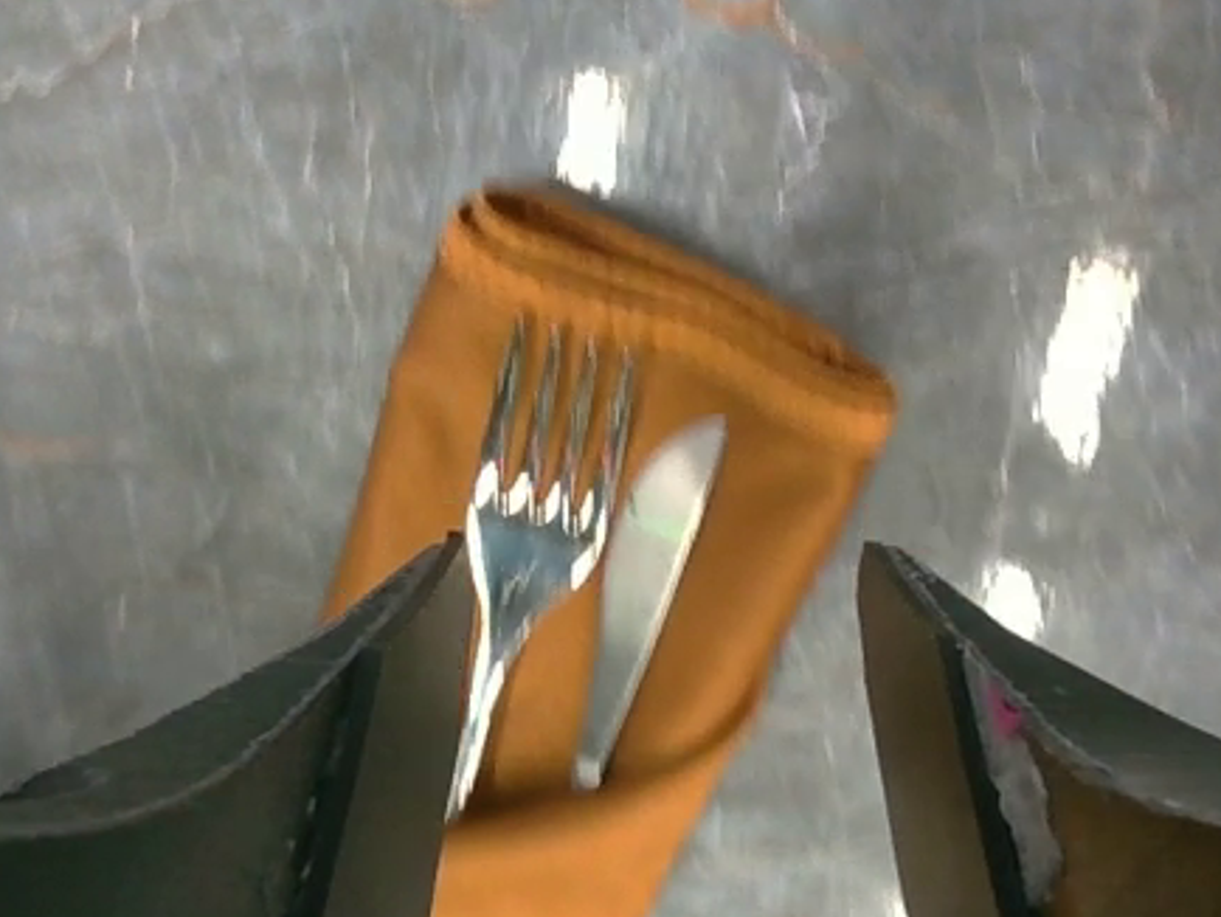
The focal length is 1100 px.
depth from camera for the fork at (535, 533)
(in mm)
206 mm
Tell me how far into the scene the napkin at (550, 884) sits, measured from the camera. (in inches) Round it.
9 in
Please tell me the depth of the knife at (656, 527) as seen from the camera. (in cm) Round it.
20 cm
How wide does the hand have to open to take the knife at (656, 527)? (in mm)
13 mm
